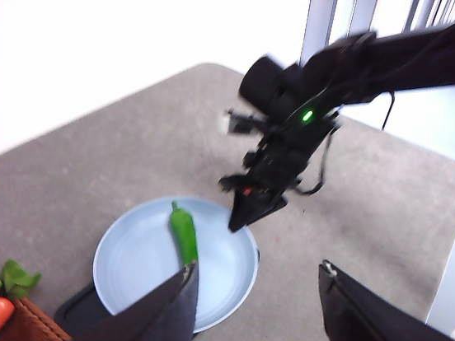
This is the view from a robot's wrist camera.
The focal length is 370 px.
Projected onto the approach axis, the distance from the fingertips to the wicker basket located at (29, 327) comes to 0.237m.
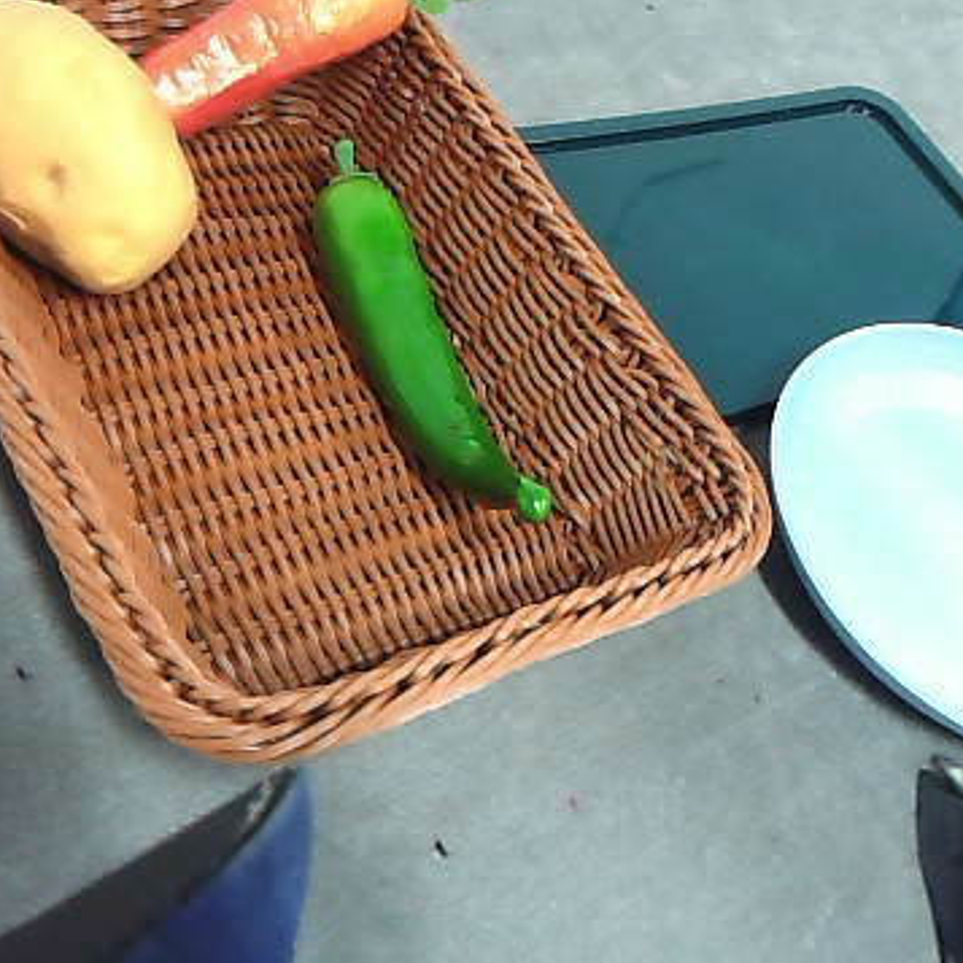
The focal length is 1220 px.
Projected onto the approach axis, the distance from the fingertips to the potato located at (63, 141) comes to 0.254m.
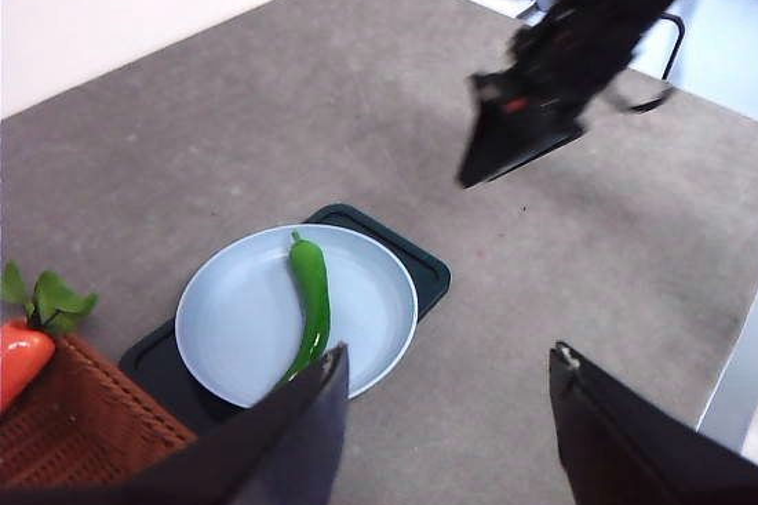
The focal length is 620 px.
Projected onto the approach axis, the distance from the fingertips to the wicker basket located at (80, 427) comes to 0.272m.
